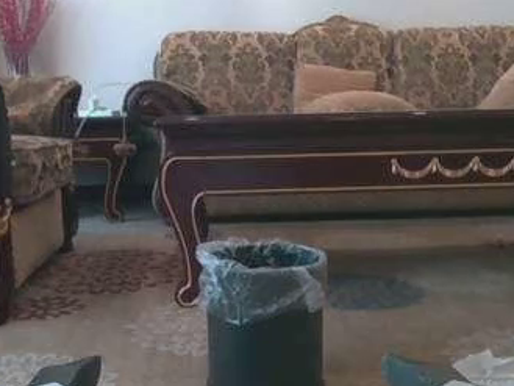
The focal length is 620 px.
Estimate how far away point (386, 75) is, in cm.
343.0
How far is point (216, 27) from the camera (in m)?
3.667
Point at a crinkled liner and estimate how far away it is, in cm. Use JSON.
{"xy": [253, 282], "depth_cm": 104.8}
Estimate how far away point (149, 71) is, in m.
3.657
